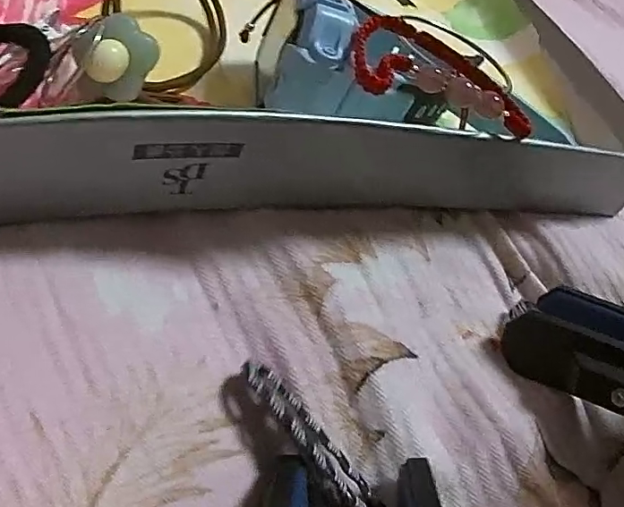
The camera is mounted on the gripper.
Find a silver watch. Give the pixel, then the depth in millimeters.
not in frame
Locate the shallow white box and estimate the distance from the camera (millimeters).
x=183, y=170, 116 mm
